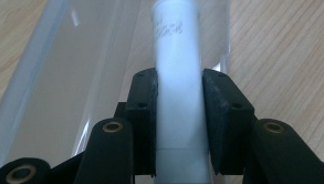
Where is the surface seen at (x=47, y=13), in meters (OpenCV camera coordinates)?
(-0.034, -0.023, 0.068)

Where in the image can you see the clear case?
(60, 60)

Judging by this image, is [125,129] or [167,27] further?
[167,27]

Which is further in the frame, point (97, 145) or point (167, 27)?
point (167, 27)

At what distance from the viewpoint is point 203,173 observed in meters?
0.085

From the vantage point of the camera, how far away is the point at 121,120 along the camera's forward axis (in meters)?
0.077

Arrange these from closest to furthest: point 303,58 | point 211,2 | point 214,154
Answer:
point 214,154 → point 303,58 → point 211,2

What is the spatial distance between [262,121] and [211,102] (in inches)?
0.75

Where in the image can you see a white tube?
[177,86]

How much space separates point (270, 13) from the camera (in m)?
0.152

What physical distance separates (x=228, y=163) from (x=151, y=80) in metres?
0.041

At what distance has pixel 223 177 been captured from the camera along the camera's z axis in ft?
0.391

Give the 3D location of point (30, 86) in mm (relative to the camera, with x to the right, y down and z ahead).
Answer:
(-33, -1, 59)

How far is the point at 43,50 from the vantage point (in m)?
0.063

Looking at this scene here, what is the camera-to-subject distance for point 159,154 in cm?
8.8

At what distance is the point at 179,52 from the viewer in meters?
0.100

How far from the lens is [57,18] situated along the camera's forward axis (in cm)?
6.8

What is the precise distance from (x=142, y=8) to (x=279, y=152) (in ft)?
0.500
